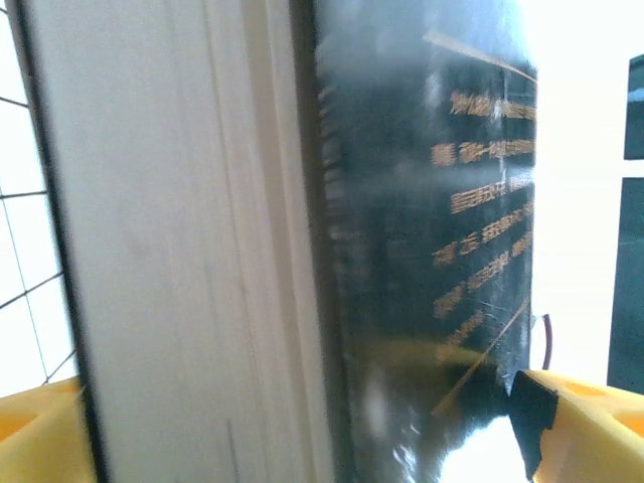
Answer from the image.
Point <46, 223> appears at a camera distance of 47.4 cm.
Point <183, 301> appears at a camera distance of 5.9 cm.
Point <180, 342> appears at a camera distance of 6.0 cm.
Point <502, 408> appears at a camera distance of 9.5 cm.
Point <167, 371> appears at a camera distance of 6.1 cm.
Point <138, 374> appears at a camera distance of 6.2 cm.
